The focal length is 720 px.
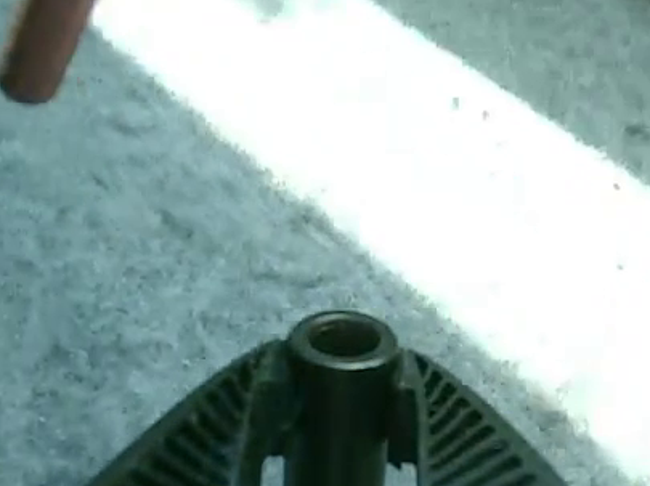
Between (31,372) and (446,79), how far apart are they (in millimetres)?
188

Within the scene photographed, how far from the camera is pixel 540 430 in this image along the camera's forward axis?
0.23m

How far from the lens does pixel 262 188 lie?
0.26 metres

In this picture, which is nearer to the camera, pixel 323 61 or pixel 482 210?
pixel 482 210

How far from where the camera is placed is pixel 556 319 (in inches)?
9.60

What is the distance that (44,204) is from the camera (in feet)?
0.84

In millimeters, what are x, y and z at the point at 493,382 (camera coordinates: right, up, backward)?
(55, -45, -232)

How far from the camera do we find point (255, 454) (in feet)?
0.33

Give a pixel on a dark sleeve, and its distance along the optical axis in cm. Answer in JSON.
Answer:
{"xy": [336, 416], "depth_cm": 10.8}

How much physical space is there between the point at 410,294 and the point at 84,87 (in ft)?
0.48

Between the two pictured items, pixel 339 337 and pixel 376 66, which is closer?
pixel 339 337

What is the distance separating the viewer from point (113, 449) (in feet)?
0.71

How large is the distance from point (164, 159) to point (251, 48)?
0.06 m

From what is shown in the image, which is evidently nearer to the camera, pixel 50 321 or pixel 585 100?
pixel 50 321

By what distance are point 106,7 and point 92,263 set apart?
119 millimetres

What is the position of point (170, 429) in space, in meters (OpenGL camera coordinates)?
(-0.020, -0.025, -0.098)

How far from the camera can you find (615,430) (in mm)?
226

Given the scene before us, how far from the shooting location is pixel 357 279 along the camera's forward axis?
248 mm
